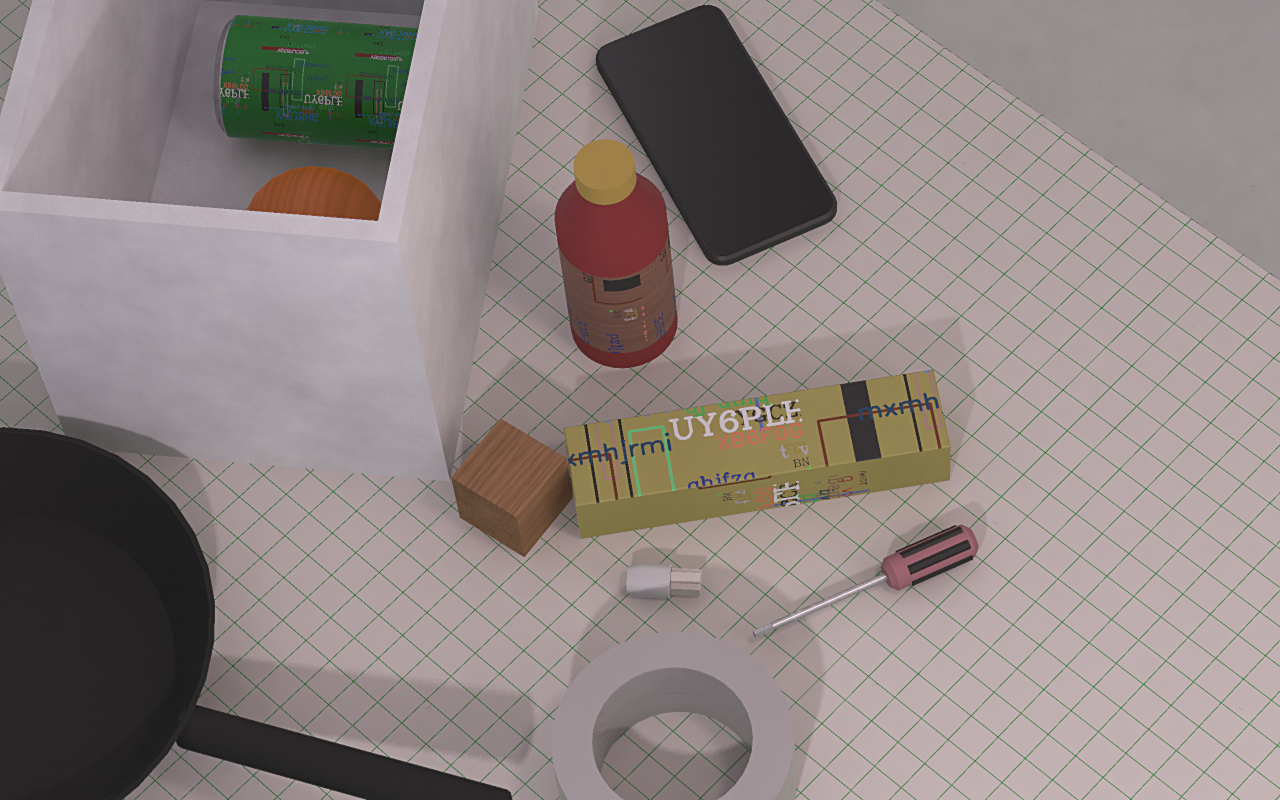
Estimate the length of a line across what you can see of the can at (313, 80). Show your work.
True size ≈ 6.6 cm
Edge pixels: (309, 143), (318, 20)
Apparent size = √((318 − 309)² + (143 − 20)²) = 123 px
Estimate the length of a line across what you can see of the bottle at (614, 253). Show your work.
True size ≈ 5.5 cm
Edge pixels: (560, 260), (669, 247)
Apparent size = √((669 − 560)² + (260 − 247)²) = 110 px
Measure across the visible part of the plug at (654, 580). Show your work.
True size ≈ 3.7 cm
Edge pixels: (627, 579), (701, 582)
Apparent size = √((701 − 627)² + (582 − 579)²) = 74 px
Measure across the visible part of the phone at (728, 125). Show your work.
True size ≈ 7.6 cm
Edge pixels: (655, 168), (775, 99)
Apparent size = √((775 − 655)² + (168 − 99)²) = 138 px
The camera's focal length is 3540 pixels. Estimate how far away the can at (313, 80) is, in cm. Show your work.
Distance from the camera = focal length × true size ÷ apparent size = 3540 × 6.6 ÷ 123 = 190.0 cm
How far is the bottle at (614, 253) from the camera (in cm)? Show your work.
Distance from the camera = focal length × true size ÷ apparent size = 3540 × 5.5 ÷ 110 = 177.0 cm
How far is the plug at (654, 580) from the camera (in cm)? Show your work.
Distance from the camera = focal length × true size ÷ apparent size = 3540 × 3.7 ÷ 74 = 177.0 cm
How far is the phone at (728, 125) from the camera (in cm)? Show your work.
Distance from the camera = focal length × true size ÷ apparent size = 3540 × 7.6 ÷ 138 = 195.0 cm
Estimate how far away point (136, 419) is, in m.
1.791
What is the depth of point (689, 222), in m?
1.866
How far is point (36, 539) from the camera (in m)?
1.795
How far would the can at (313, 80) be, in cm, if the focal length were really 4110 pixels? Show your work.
Distance from the camera = focal length × true size ÷ apparent size = 4110 × 6.6 ÷ 123 = 220.5 cm
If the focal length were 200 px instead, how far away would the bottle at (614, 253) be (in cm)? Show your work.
Distance from the camera = focal length × true size ÷ apparent size = 200 × 5.5 ÷ 110 = 10.0 cm
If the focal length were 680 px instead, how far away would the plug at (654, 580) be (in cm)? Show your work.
Distance from the camera = focal length × true size ÷ apparent size = 680 × 3.7 ÷ 74 = 34.0 cm
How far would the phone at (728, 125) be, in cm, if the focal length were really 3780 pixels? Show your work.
Distance from the camera = focal length × true size ÷ apparent size = 3780 × 7.6 ÷ 138 = 208.2 cm
